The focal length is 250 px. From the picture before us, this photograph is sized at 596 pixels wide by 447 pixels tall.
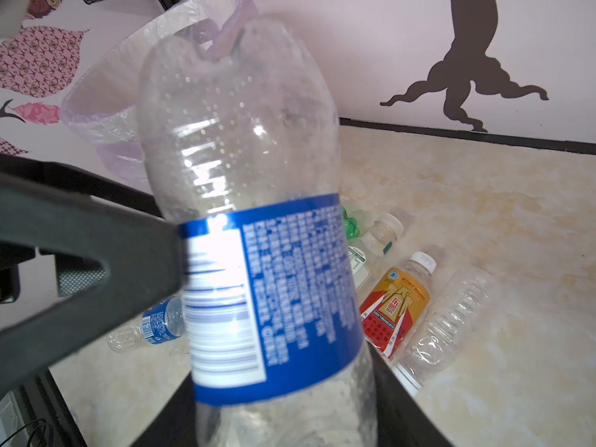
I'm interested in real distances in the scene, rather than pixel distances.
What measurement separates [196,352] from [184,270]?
0.75 inches

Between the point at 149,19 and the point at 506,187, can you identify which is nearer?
the point at 506,187

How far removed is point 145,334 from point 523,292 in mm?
535

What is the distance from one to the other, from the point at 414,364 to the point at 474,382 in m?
0.060

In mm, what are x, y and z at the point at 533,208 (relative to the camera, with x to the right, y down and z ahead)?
(333, -20, 365)

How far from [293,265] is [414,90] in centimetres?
53.3

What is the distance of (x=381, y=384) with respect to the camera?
0.241 ft

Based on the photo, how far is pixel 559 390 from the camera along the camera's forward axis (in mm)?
277

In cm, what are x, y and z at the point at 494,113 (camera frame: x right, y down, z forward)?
(34.1, -18.0, 43.8)

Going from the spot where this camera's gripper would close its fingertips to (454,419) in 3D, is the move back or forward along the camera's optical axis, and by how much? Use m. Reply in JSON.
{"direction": "forward", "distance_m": 0.193}

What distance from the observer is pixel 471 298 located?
1.104 ft

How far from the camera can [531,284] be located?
0.325 meters

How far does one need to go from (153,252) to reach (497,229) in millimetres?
443

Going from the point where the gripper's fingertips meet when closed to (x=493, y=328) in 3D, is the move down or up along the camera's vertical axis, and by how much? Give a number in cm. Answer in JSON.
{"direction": "down", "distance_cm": 7.2}

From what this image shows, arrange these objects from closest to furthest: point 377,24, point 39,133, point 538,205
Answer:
point 538,205 < point 377,24 < point 39,133

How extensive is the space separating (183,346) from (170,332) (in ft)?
0.150

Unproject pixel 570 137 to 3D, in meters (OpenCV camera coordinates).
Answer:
(0.436, -0.130, 0.411)

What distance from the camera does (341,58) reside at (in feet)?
1.611

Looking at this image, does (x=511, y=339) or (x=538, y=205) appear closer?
(x=511, y=339)

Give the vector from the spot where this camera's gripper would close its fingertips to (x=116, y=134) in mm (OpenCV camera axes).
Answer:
(-179, -130, 147)

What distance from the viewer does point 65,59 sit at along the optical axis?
442 mm

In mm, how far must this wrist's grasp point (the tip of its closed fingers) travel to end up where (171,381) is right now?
414

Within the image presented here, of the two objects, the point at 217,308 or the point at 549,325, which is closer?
the point at 217,308

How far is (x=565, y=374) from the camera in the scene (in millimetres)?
281

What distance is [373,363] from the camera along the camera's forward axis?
0.262 feet

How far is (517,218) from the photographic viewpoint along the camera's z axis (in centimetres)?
36.6

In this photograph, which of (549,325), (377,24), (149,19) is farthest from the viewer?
(149,19)
